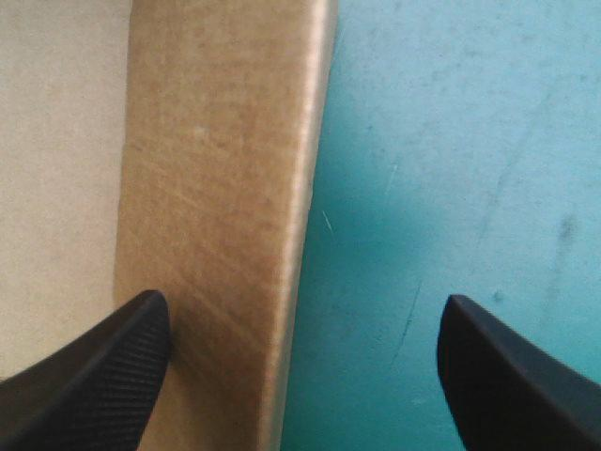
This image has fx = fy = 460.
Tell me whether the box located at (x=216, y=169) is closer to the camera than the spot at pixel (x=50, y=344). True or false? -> true
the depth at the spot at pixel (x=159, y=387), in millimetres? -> 115
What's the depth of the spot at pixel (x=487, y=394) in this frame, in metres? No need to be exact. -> 0.09
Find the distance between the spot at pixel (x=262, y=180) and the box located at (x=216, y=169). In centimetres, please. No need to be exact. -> 2
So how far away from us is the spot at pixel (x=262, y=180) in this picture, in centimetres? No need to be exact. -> 9
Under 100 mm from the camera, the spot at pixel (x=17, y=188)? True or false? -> false
